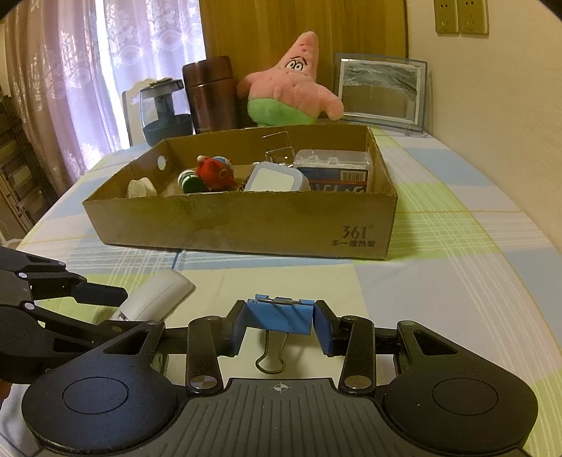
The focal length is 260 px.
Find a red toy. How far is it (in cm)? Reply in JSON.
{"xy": [215, 172], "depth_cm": 32.4}
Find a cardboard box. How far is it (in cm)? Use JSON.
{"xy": [322, 224], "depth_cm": 20.8}
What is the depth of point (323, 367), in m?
0.15
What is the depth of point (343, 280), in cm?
21.0
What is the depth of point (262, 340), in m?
0.17
